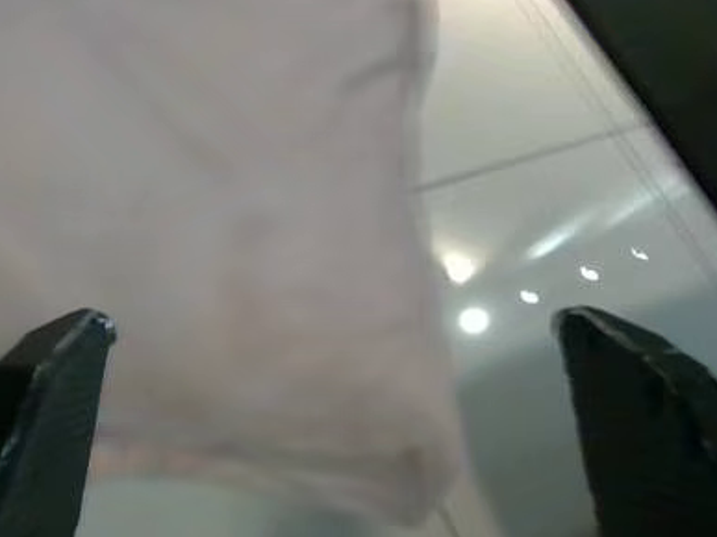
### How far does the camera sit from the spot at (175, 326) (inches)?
11.1

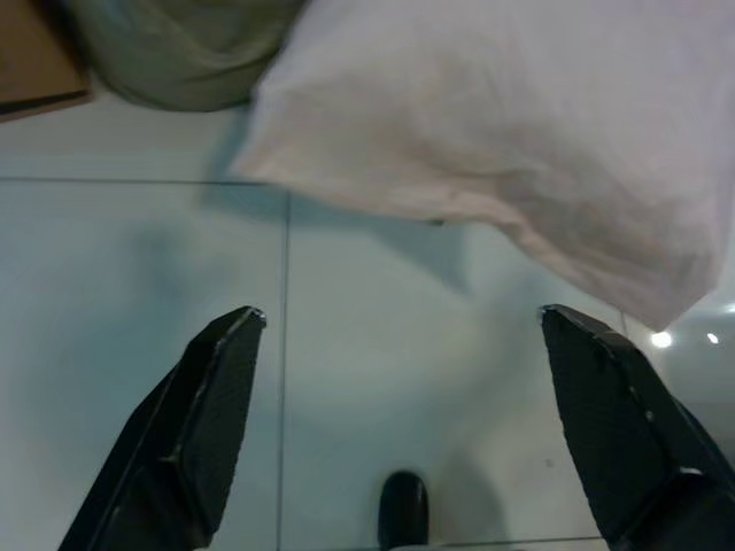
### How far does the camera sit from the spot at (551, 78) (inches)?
12.2

